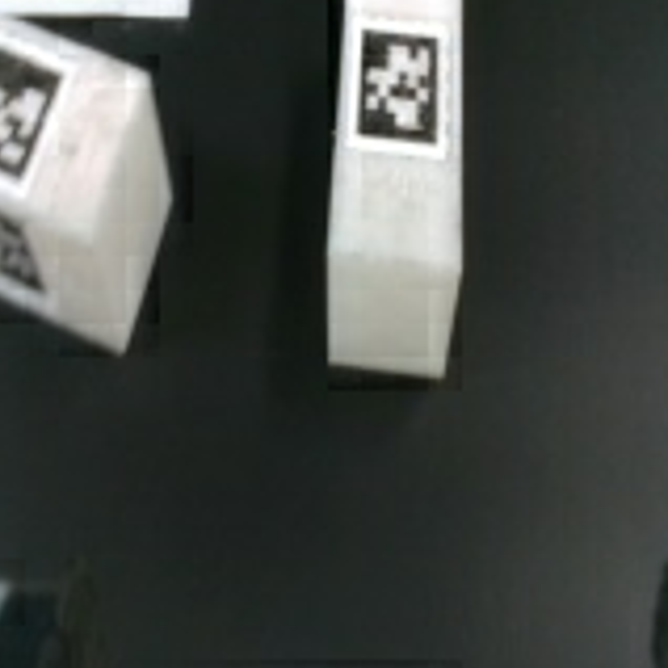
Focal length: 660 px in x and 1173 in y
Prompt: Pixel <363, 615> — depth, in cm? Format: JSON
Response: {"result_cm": 15.5}

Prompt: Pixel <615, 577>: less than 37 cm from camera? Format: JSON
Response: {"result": true}

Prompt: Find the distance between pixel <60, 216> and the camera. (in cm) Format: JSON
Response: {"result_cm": 15.1}

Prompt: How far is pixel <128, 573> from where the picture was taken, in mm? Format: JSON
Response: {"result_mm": 159}

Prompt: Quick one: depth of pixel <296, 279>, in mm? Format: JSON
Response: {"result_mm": 182}

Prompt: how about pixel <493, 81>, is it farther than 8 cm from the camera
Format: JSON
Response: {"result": true}

